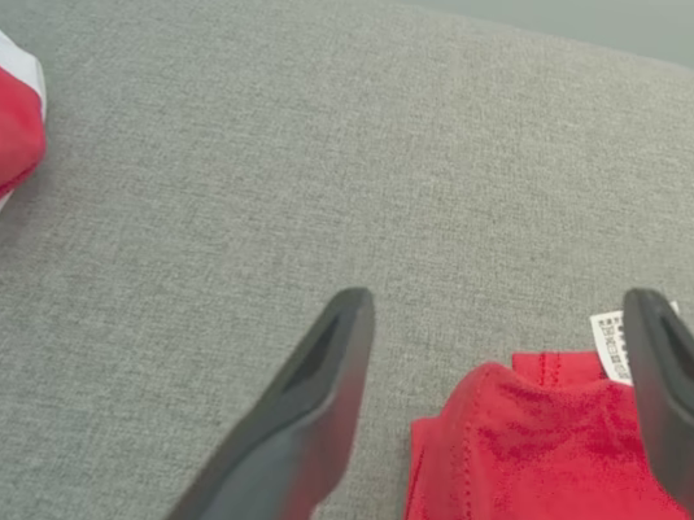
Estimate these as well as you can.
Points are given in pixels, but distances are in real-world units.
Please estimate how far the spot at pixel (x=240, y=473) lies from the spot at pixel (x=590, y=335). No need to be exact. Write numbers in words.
Seventeen centimetres.
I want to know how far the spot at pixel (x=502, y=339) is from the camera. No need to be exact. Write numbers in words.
Twenty-one centimetres.
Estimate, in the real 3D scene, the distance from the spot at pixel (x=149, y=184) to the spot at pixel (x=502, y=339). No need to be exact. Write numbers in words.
Fourteen centimetres.
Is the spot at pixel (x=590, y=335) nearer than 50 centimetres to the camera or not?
Yes.
